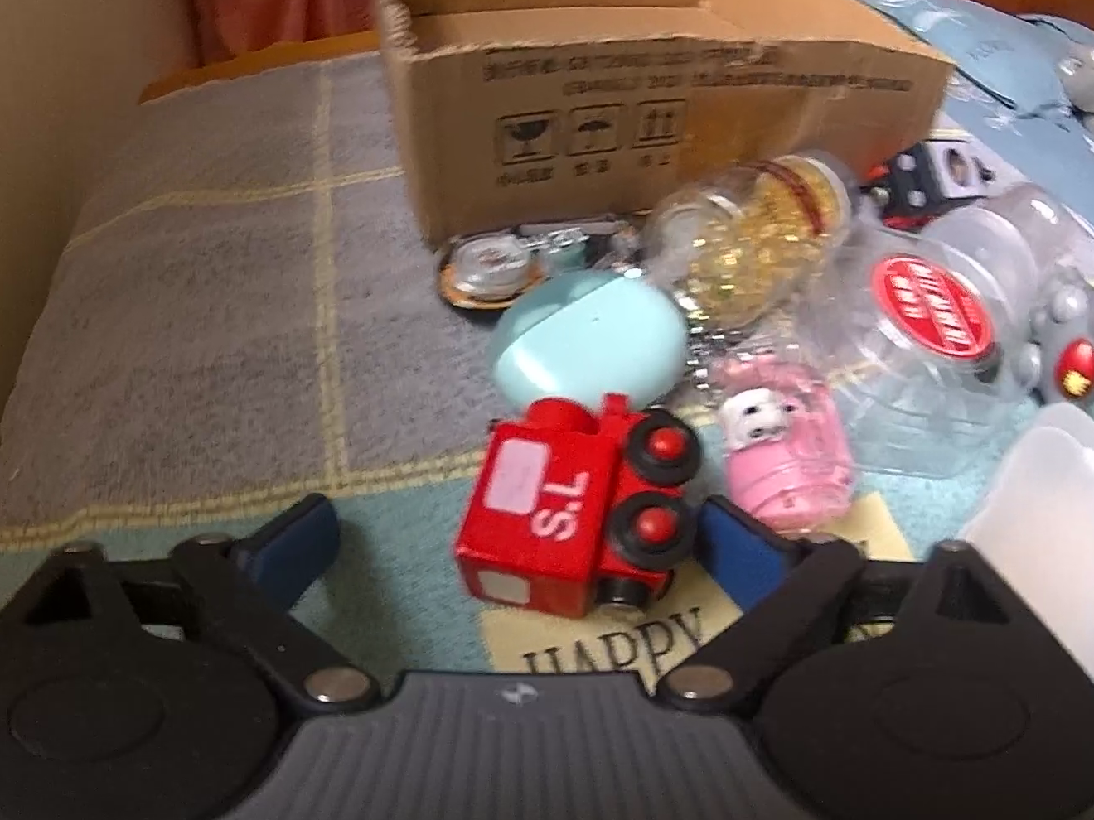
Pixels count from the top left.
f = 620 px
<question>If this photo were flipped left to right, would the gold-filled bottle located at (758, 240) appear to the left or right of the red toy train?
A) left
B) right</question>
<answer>A)</answer>
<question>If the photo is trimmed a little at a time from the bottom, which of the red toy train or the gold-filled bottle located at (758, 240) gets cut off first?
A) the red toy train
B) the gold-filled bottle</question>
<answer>A)</answer>
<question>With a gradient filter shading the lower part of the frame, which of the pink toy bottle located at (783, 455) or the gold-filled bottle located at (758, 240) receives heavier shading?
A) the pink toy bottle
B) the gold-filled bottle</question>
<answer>A)</answer>
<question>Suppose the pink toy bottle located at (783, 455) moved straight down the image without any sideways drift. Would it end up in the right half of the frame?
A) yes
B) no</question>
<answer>A)</answer>
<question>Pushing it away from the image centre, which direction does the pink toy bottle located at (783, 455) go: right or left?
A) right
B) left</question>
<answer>A)</answer>
